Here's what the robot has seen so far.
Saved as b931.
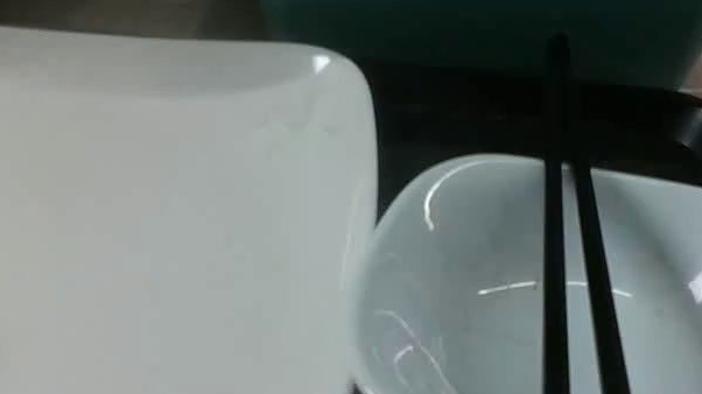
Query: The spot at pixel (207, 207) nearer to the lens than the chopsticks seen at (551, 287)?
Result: No
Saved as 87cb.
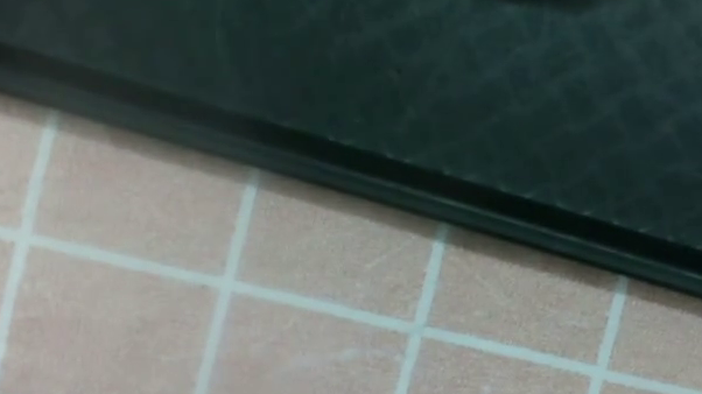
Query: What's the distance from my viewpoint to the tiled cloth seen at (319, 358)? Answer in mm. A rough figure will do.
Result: 273 mm
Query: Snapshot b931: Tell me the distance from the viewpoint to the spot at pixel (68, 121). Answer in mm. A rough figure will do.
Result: 406 mm
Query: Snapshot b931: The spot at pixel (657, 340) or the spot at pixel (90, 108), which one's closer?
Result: The spot at pixel (657, 340)
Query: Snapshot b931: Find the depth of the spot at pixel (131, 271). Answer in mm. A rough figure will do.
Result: 342 mm
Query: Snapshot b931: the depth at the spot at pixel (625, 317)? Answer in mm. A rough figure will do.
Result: 332 mm
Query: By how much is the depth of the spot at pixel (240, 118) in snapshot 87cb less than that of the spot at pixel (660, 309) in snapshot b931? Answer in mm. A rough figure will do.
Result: 62 mm
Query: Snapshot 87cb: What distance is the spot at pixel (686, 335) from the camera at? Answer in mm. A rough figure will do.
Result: 273 mm
